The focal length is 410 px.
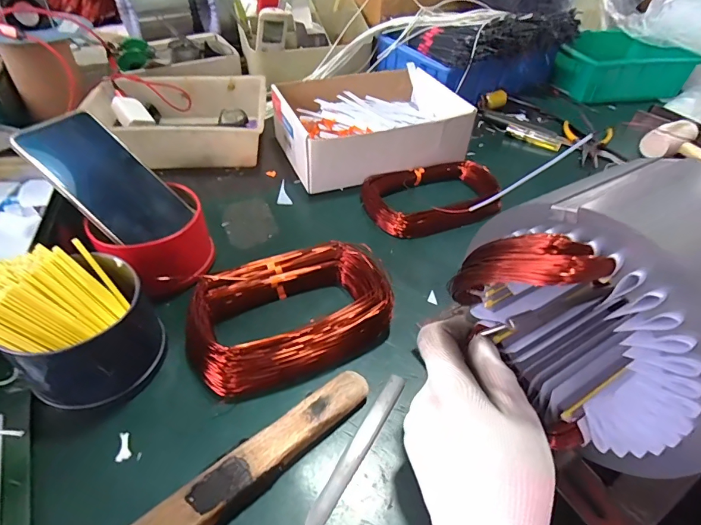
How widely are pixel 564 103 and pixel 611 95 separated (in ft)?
0.412

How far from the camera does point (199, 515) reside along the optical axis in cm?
25.4

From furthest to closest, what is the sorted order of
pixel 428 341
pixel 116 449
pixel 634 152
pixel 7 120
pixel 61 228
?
pixel 634 152 → pixel 7 120 → pixel 61 228 → pixel 116 449 → pixel 428 341

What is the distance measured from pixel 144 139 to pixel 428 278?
1.331ft

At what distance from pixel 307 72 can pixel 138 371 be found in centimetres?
62.9

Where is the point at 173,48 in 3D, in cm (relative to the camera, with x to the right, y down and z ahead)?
(-32.8, -39.6, 75.9)

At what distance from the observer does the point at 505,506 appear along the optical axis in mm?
209

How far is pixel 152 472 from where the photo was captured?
29.0cm

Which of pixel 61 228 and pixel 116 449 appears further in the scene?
pixel 61 228

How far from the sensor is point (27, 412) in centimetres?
31.1

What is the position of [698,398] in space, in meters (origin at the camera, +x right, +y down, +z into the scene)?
(0.150, 0.058, 0.177)

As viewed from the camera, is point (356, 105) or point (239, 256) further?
point (356, 105)

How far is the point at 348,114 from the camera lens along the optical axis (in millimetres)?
596

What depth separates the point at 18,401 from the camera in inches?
12.50

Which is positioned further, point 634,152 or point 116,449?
point 634,152

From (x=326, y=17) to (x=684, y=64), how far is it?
68.0 cm

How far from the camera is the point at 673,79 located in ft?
2.579

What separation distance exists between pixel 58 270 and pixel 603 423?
1.243 ft

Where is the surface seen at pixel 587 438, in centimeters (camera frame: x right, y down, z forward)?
(13.6, 10.1, 23.6)

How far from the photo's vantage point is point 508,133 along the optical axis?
2.215ft

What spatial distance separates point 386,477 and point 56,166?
0.385 m

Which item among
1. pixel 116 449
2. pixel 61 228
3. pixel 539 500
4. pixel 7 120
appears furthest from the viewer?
pixel 7 120

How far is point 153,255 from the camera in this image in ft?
1.217
